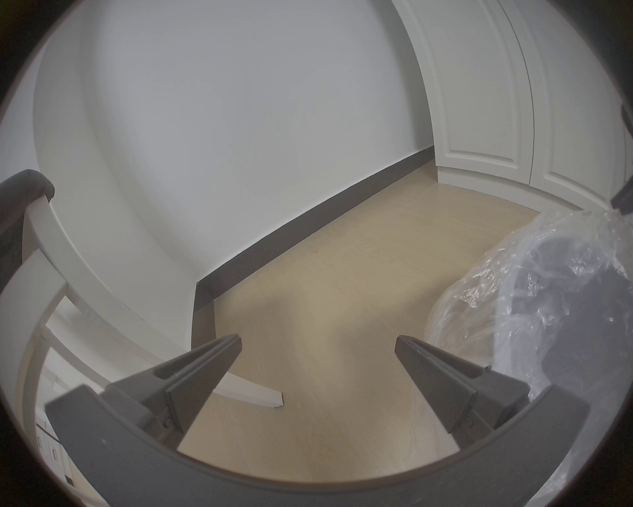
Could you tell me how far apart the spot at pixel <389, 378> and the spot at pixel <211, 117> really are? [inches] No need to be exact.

It's about 29 in.

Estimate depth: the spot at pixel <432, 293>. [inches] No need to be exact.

Around 13 in.

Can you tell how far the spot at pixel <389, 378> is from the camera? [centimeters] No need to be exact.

It's roughly 23 cm from the lens.

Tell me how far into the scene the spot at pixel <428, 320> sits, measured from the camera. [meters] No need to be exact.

0.28 m or so.

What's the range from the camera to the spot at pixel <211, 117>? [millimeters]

345 mm, roughly.

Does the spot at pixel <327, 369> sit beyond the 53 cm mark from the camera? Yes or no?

no

